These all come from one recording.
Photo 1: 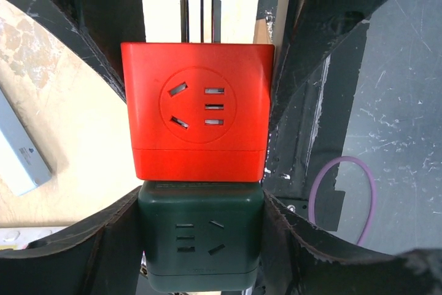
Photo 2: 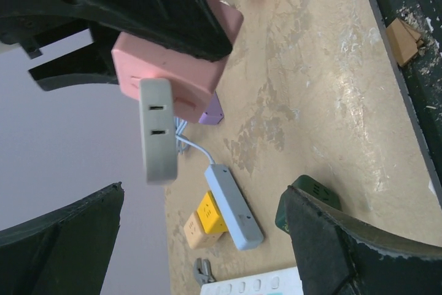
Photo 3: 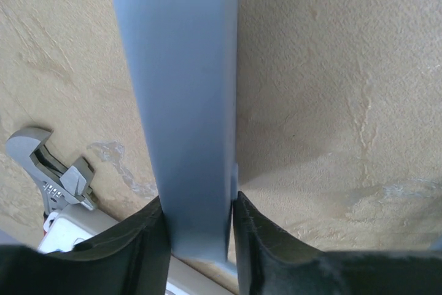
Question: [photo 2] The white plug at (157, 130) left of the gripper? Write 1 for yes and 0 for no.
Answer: 1

